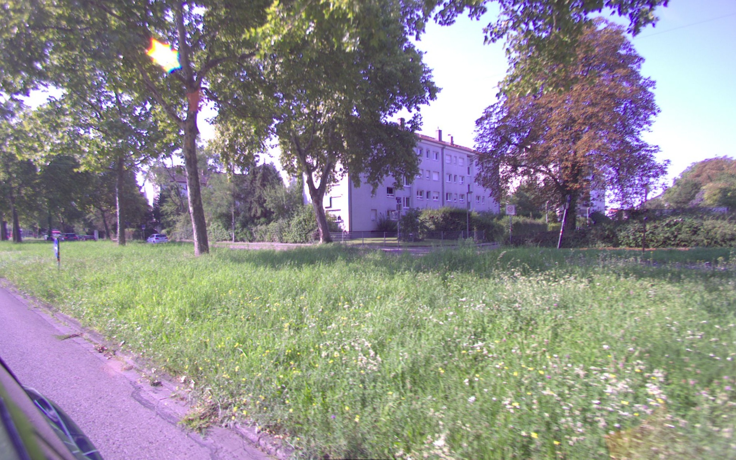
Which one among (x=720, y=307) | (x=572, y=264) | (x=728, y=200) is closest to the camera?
(x=720, y=307)

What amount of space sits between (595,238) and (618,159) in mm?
4381

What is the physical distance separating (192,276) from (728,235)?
23328 mm

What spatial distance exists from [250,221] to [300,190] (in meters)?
7.14

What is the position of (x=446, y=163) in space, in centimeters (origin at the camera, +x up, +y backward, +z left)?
(927, -5602, -1224)

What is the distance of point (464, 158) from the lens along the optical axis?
59977 mm

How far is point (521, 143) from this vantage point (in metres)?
24.2

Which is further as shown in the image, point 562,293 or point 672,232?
point 672,232

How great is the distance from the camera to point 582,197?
990 inches

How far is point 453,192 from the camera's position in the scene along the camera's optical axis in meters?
57.5

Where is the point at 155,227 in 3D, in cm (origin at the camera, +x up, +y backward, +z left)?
(26, -7845, 4246)

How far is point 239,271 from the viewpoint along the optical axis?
696 cm

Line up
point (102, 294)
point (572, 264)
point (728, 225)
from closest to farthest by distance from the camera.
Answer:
point (102, 294), point (572, 264), point (728, 225)

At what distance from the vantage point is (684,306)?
389cm

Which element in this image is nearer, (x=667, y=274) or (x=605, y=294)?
(x=605, y=294)

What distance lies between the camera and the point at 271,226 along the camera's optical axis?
4335 cm

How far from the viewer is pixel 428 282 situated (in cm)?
635

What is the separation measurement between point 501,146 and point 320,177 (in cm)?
1758

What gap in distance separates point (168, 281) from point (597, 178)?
22.2m

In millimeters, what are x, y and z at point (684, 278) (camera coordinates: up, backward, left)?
(-753, -6012, -5066)

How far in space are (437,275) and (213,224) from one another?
5102cm

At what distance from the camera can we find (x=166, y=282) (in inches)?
289

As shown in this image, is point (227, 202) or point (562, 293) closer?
point (562, 293)
